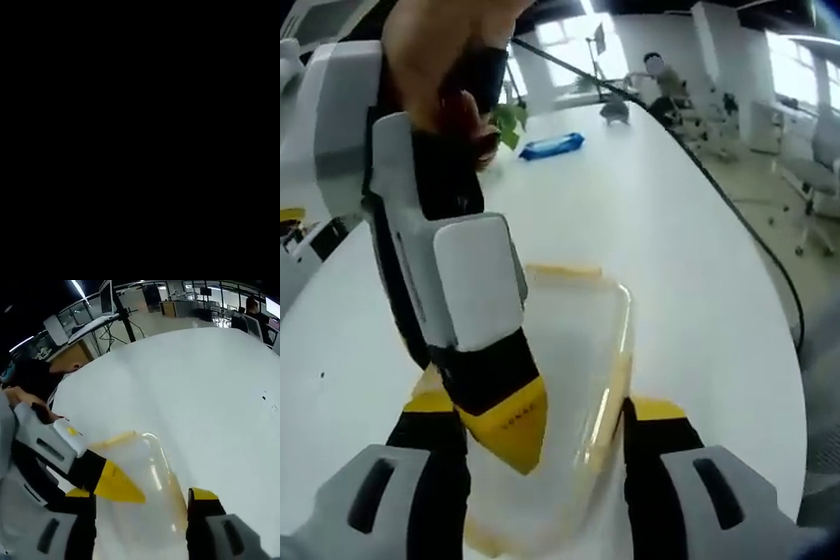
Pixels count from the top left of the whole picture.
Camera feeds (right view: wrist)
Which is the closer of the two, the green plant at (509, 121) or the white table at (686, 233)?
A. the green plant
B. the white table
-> B
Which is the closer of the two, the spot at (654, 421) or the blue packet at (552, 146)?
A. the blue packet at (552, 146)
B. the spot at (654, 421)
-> B
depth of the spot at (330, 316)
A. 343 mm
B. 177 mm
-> A
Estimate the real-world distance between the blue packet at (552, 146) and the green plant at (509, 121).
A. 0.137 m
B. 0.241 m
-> A
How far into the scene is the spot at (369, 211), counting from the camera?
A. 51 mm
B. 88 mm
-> B
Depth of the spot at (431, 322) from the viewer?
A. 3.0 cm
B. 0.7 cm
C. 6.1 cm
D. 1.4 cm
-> C
